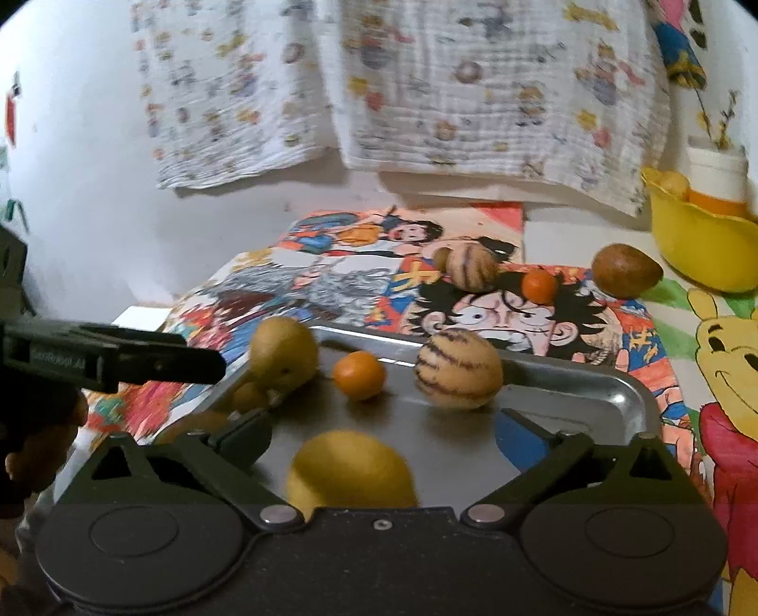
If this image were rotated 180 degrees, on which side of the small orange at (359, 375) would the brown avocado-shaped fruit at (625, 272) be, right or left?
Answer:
left
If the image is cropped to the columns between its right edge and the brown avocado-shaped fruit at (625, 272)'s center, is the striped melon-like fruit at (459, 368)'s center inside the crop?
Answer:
no
